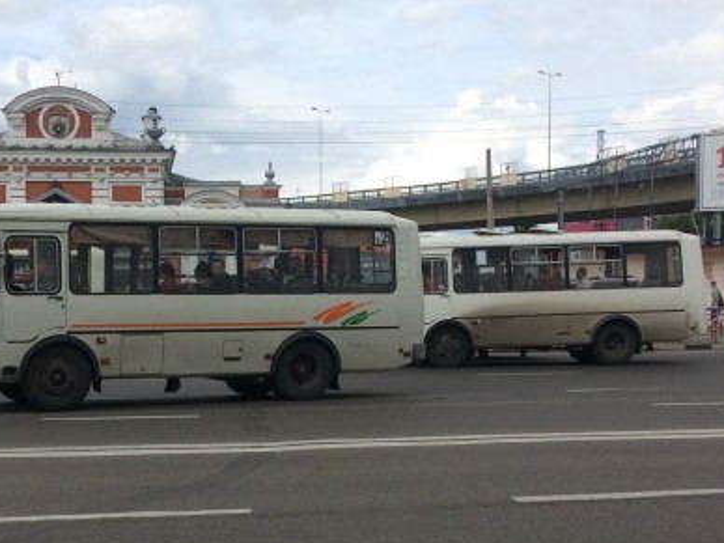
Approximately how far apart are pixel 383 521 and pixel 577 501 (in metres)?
1.72

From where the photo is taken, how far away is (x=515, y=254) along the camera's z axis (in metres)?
25.8

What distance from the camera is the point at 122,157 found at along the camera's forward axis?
59225 mm

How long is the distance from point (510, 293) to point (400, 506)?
17.1 metres

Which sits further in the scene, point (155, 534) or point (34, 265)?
point (34, 265)

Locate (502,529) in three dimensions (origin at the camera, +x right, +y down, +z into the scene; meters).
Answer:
(0.96, 1.76, 8.25)

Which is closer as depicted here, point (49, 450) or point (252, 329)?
point (49, 450)

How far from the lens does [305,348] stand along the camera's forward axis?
1753 centimetres

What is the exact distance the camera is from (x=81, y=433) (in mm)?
13173

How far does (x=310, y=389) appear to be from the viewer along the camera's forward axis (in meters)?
17.4

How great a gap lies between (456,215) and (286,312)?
210 feet

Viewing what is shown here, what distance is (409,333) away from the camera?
60.0ft

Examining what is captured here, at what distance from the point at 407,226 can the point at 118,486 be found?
9.38m

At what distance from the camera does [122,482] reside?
9.94m

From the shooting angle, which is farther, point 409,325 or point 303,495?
point 409,325

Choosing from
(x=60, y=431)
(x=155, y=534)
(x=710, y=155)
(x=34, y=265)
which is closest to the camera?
(x=155, y=534)

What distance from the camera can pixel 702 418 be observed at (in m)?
14.7

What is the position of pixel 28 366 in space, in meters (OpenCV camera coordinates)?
(-4.41, 1.26, 15.68)

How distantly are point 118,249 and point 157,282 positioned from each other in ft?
2.35

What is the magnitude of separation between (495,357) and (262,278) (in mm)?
13929

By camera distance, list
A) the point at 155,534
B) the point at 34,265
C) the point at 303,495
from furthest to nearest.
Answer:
the point at 34,265 > the point at 303,495 > the point at 155,534

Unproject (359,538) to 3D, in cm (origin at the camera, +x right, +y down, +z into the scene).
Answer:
(-2, 176, 790)

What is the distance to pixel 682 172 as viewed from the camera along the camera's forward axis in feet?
210
